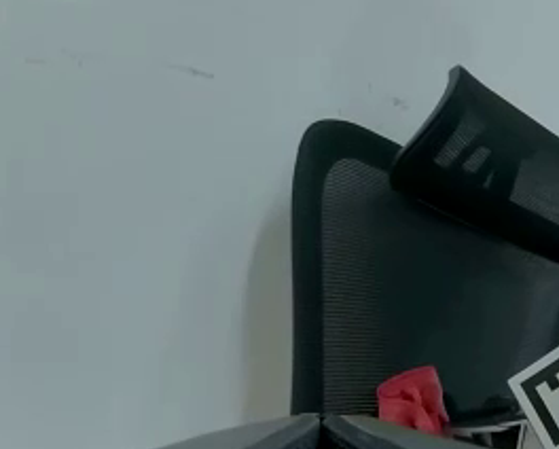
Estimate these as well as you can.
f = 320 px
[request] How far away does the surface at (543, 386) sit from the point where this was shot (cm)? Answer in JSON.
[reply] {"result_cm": 15.7}
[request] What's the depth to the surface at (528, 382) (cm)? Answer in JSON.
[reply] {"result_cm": 16.7}
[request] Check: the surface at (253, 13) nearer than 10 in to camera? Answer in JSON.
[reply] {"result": false}
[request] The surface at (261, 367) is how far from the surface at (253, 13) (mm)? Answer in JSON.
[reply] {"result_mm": 477}
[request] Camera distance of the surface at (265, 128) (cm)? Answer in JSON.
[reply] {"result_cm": 40.4}
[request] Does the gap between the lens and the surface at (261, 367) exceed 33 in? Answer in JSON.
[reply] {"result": false}
